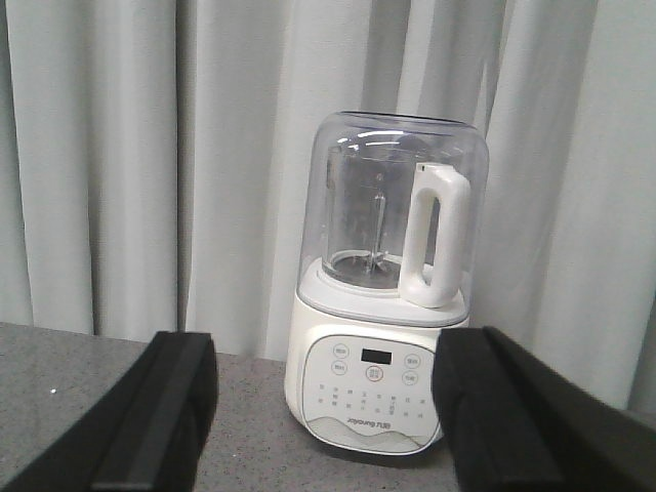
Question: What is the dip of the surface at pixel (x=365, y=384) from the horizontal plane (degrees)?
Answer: 87

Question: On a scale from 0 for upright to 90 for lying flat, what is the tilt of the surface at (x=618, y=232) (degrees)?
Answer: 2

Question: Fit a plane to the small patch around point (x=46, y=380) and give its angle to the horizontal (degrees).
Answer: 0

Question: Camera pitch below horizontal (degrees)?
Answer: 17

